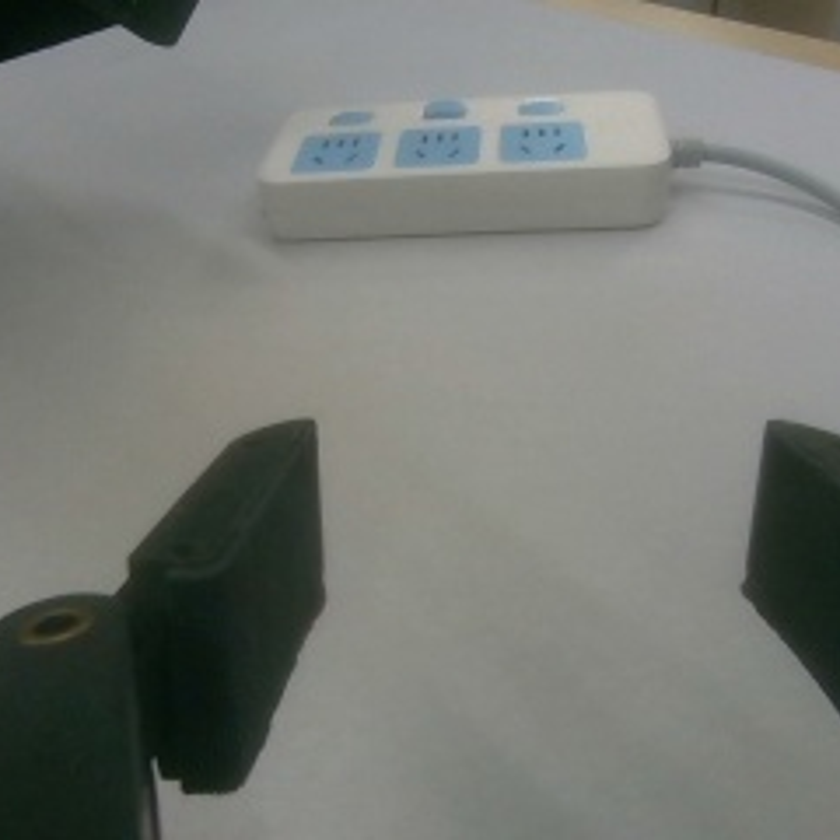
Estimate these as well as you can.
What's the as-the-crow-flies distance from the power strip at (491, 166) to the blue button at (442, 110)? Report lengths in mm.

Around 52 millimetres

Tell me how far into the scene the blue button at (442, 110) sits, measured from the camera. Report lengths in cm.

Around 32.2 centimetres

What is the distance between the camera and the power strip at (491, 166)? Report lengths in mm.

Around 290 millimetres

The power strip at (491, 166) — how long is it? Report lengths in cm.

Around 16.0 centimetres

